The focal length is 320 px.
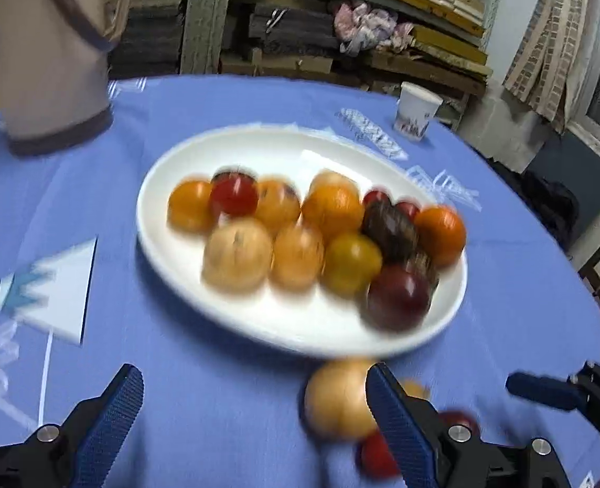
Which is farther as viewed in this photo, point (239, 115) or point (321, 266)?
point (239, 115)

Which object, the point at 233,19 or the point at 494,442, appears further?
the point at 233,19

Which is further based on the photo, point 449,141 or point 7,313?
point 449,141

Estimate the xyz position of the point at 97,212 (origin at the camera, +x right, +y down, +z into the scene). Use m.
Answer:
(-0.170, -0.031, 0.236)

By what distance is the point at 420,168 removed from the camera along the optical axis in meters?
0.43

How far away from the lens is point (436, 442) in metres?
0.07

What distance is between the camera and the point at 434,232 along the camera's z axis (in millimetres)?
227

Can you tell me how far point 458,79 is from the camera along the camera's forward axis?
1.33 meters

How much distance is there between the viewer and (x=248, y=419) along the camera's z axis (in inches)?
5.88

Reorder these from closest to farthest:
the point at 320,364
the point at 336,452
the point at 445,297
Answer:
the point at 336,452 → the point at 320,364 → the point at 445,297

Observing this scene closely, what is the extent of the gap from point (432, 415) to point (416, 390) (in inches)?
3.53

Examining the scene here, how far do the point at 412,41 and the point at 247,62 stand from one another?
0.74 meters

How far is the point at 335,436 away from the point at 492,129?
1840 mm

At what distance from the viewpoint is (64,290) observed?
0.574ft

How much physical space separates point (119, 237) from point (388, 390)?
0.709ft

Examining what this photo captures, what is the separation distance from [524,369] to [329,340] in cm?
18.6

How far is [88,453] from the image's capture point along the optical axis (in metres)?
0.06

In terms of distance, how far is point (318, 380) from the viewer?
149 millimetres

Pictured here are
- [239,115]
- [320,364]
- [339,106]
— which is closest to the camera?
[320,364]

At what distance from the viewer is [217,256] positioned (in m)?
0.18

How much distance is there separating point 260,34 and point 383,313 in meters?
1.31

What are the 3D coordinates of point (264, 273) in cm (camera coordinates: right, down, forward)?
(-2.1, 1.8, 19.2)

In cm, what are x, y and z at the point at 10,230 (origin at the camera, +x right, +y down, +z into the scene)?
(-25.0, -2.1, 19.8)
